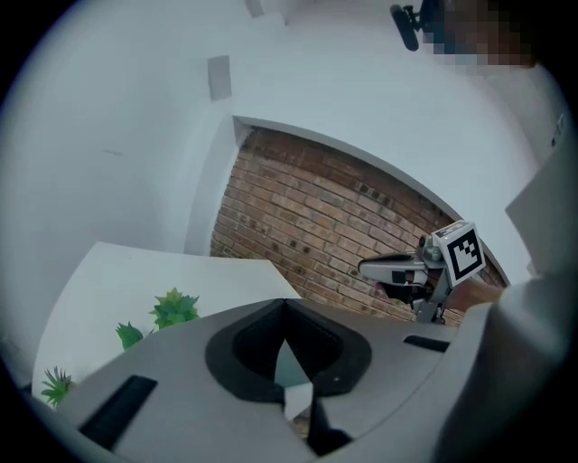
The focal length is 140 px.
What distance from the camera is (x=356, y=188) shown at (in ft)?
2.087

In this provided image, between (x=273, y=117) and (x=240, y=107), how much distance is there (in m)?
0.212

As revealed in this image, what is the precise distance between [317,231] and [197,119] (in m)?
0.865

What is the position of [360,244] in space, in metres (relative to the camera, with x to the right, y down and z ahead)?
(0.385, 0.072, 0.665)

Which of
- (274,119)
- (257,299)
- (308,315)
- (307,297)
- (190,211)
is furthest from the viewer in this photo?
(307,297)

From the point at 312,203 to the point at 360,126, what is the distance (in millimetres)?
429

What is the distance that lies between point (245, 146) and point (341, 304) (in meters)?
1.109

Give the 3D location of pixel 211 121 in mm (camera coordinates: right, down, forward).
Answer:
(-387, -559, 532)

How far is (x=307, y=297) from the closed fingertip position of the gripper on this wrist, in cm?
74.3

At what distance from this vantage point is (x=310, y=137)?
1.889ft

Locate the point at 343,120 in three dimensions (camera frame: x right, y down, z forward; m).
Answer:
(0.240, -0.472, 0.465)

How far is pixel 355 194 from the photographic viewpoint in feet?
2.104

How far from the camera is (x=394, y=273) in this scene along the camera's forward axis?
6.42 inches

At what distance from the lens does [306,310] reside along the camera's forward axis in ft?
0.288

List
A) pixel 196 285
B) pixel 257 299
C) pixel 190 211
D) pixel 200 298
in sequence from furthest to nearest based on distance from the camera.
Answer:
pixel 190 211, pixel 257 299, pixel 196 285, pixel 200 298

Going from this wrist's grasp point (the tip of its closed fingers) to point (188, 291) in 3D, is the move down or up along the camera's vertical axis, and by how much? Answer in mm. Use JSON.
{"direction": "down", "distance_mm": 134}

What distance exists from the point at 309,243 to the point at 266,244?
0.240 metres

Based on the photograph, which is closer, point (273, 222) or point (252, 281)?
point (252, 281)

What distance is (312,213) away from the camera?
698mm

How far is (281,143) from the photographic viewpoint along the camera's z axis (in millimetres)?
681

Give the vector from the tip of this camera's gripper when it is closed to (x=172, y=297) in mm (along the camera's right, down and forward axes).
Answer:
(-257, 90, 115)

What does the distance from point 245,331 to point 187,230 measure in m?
0.792

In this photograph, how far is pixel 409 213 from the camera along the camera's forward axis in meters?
0.586

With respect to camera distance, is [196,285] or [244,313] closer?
[244,313]

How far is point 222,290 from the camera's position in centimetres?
42.0

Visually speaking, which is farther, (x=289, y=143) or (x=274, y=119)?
(x=289, y=143)

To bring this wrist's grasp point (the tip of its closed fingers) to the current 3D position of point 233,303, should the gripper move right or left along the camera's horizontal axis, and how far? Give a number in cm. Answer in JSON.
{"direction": "left", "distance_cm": 18.1}
